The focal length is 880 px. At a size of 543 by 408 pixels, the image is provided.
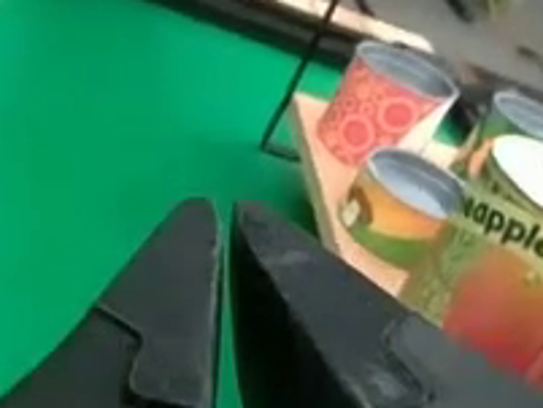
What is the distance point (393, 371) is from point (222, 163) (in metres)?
0.517

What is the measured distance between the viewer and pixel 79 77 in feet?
1.960

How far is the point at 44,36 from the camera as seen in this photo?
62.6 cm

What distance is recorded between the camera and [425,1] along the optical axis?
15.194 ft

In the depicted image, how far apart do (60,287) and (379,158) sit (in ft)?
0.547

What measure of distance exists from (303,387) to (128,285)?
1.8cm

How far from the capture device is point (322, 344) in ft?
0.239

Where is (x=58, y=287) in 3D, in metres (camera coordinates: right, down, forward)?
(-0.102, 0.040, 0.416)

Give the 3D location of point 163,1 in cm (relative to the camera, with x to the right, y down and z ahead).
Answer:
(-9.6, -17.9, 76.3)

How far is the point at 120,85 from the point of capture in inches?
24.12

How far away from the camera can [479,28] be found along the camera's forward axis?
4.583 metres

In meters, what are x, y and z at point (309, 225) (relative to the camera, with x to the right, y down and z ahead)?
(0.022, 0.012, 0.570)

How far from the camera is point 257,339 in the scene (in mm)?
91

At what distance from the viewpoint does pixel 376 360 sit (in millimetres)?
70

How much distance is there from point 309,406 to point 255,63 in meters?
0.693

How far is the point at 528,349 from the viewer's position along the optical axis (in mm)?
359
